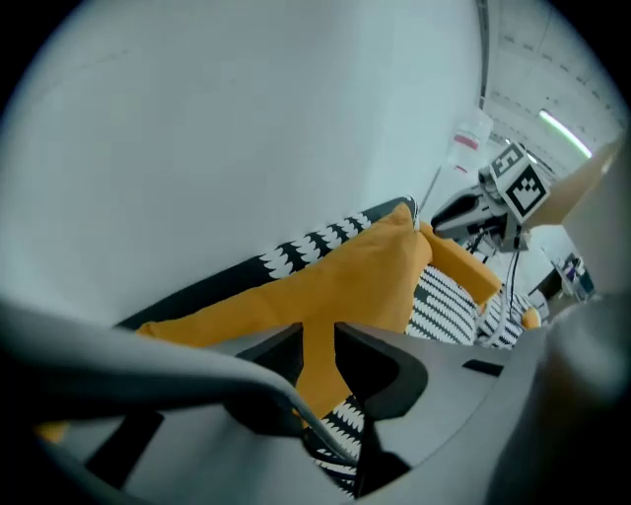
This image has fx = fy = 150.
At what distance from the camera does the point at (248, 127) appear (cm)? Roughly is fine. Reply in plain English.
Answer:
Seen from the camera, the point at (248, 127) lies at a depth of 13 cm.
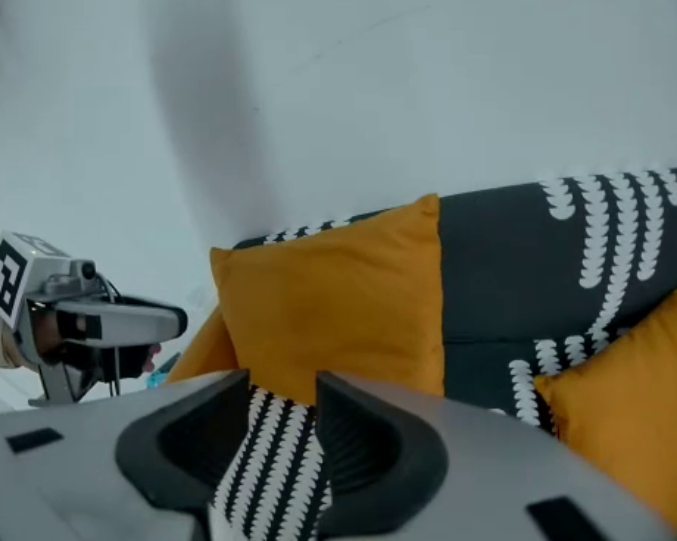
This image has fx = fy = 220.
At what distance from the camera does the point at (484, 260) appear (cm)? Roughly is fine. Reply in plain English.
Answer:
Seen from the camera, the point at (484, 260) lies at a depth of 37 cm.
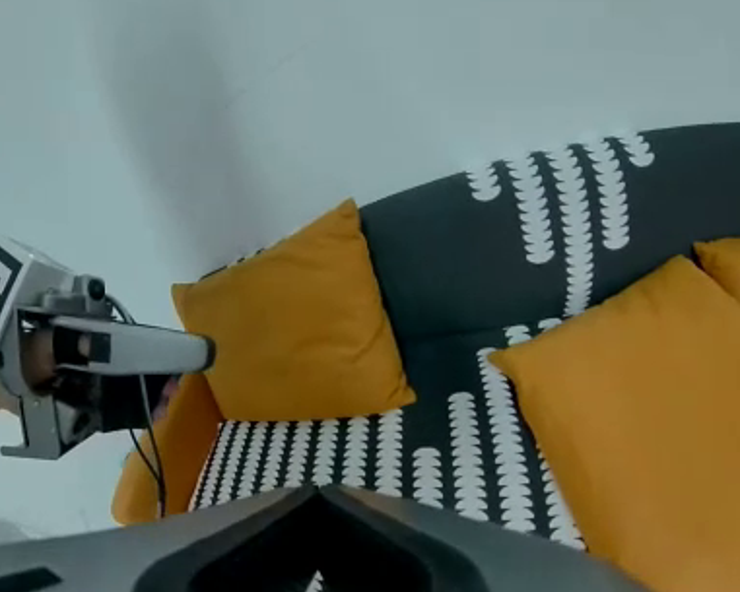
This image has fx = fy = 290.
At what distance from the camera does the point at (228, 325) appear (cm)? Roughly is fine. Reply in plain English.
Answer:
Seen from the camera, the point at (228, 325) lies at a depth of 55 cm.
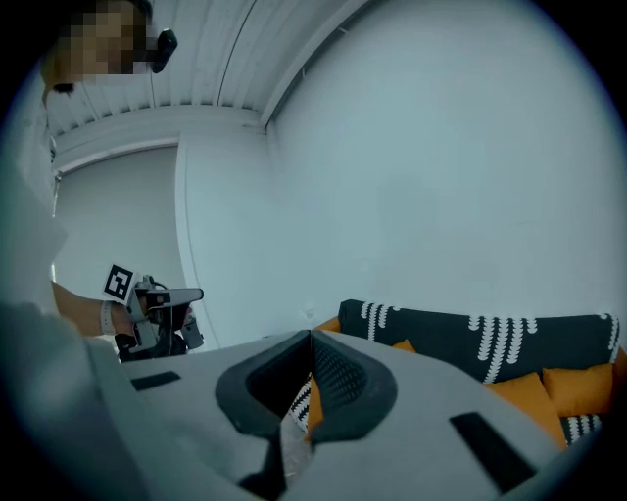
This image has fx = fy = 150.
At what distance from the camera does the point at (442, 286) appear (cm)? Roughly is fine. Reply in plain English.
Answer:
Seen from the camera, the point at (442, 286) lies at a depth of 54 cm.
